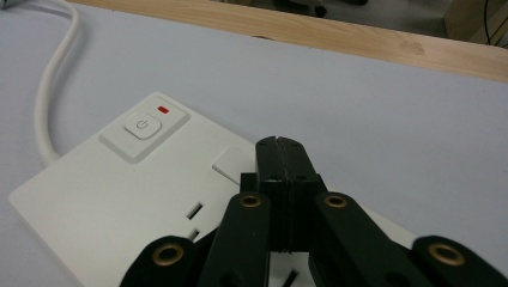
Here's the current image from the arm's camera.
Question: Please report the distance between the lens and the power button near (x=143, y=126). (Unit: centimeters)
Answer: 12.9 centimeters

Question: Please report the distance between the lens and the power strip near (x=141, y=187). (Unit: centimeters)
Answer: 11.0 centimeters

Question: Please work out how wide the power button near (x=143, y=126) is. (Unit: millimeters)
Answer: 13 millimeters

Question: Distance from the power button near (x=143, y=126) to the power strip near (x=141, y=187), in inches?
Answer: 1.4 inches

